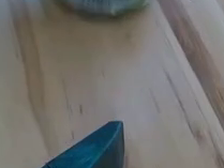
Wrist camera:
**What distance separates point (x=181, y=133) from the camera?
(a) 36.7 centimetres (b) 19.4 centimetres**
(b)

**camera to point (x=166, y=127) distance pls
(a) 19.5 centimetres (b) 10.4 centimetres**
(a)

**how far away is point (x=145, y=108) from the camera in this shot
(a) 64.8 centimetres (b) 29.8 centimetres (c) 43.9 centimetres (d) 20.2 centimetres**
(d)

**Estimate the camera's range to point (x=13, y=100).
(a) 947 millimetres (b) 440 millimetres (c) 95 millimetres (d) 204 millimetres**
(d)

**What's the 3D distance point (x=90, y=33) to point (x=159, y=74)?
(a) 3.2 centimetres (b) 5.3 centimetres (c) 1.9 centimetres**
(b)

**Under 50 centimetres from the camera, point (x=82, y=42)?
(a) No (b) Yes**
(b)

